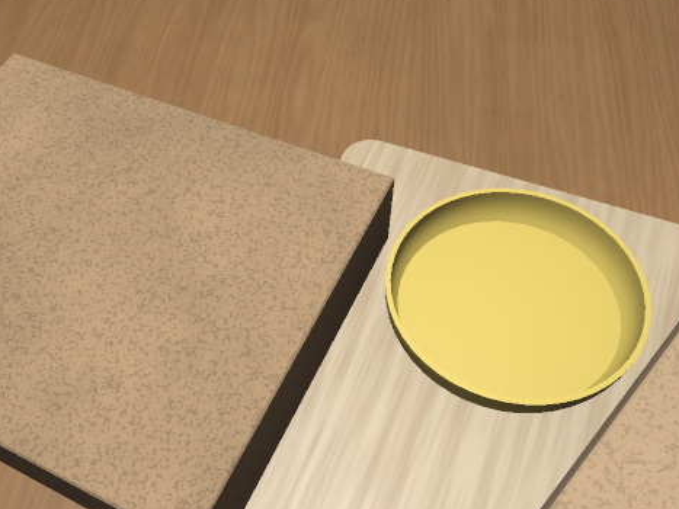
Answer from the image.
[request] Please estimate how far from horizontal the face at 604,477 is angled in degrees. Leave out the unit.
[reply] 0
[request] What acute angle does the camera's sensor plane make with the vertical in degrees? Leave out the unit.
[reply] 54
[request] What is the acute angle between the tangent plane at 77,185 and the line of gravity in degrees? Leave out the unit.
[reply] 90
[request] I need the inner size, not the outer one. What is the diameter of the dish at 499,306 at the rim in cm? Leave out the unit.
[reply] 9
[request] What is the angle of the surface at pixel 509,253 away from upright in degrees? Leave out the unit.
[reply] 90
